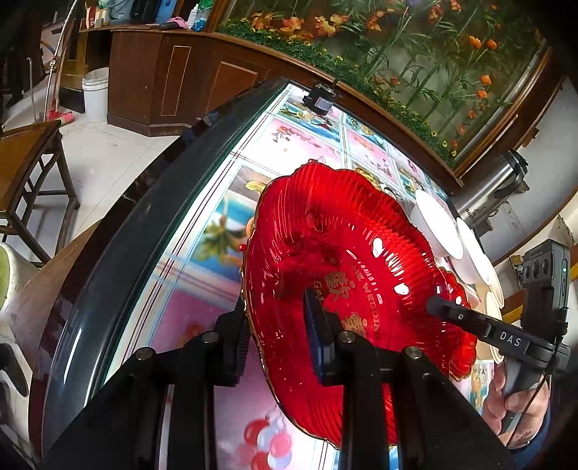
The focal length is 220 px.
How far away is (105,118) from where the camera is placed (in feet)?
3.476

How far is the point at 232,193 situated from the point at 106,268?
0.417 feet

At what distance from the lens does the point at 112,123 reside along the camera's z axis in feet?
3.546

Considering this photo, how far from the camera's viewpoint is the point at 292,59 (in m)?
0.870

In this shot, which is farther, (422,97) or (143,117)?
(143,117)

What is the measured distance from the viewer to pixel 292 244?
0.572 ft

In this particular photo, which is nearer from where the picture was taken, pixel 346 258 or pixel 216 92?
pixel 346 258

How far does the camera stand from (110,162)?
37.44 inches

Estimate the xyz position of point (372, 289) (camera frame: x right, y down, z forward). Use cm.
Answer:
(8.6, 4.7, 18.5)

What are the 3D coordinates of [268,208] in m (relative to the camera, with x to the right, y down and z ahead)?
(-0.007, -0.020, 0.153)

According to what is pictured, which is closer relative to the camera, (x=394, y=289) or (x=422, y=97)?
(x=394, y=289)

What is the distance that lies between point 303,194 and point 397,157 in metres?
0.462

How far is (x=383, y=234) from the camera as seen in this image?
0.197m

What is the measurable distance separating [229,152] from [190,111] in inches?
50.18

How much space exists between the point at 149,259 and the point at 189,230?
0.039m

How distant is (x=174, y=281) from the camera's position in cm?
13.7

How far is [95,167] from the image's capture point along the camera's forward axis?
2.930ft

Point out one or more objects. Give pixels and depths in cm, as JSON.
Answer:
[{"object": "patterned table", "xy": [202, 314], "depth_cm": 13.3}, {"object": "red scalloped plate", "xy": [347, 274], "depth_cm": 18.3}]
